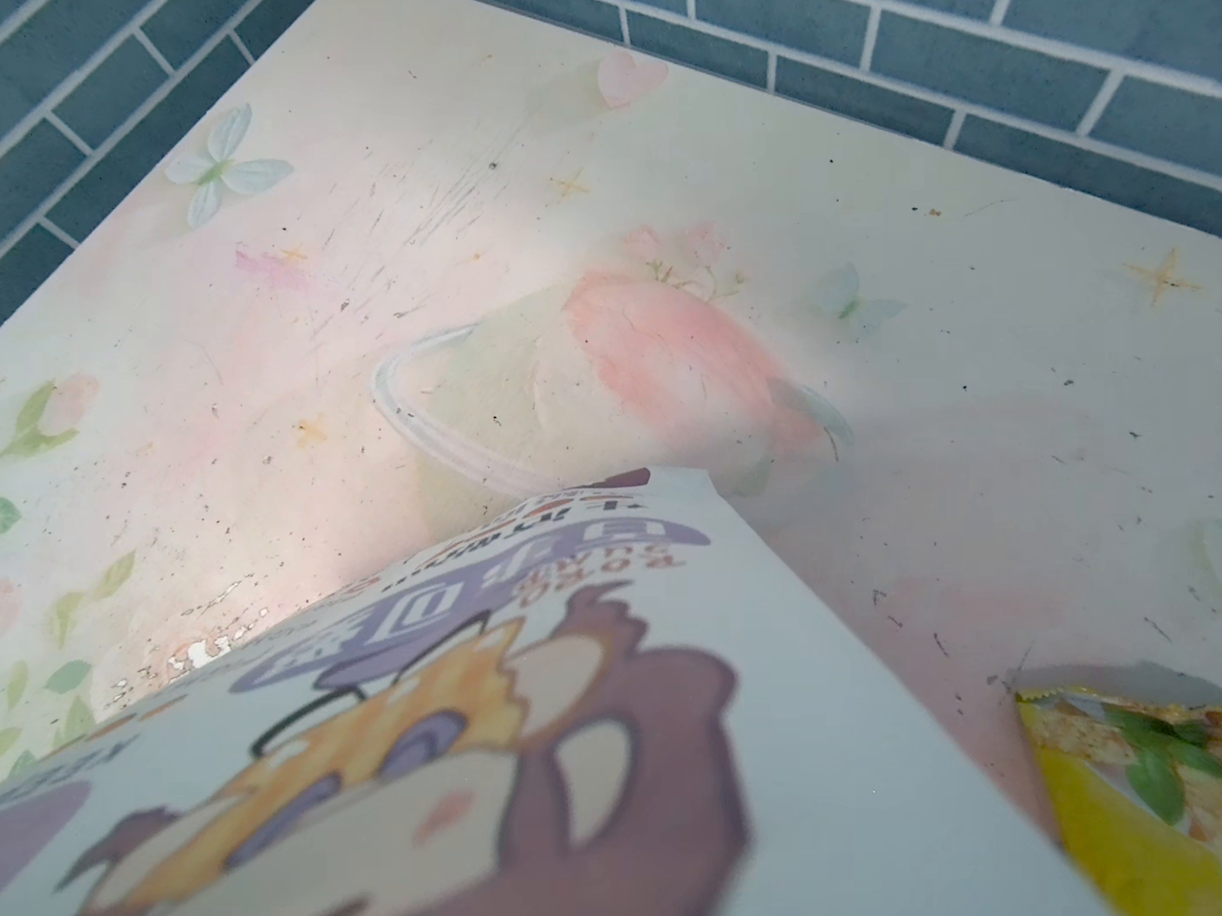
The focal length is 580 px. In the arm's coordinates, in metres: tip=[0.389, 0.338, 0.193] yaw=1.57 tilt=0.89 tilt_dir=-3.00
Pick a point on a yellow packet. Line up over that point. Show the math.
Yellow packet: pixel (1214, 809)
Spot straight below the gripper: (683, 777)
Error right in the picture ≈ 0.180 m
Error up in the picture ≈ -0.009 m
Picture right, in the arm's axes = (cos(yaw), sin(yaw)) = (cos(1.57), sin(1.57)) = (0.001, 1.000)
Picture up, in the arm's axes = (-sin(yaw), cos(yaw)) = (-1.000, 0.001)
Move = error right · picture right + error up · picture up = 0.180 · (0.001, 1.000) + (-0.009) · (-1.000, 0.001) = (0.009, 0.180) m
Goal = tip + move = (0.389, 0.338) + (0.009, 0.180) = (0.398, 0.518) m
Length of the move = √(0.009² + 0.180²) = 0.180 m
Already lined up (within 0.02 m)? 0.180 ≥ 0.02, so no
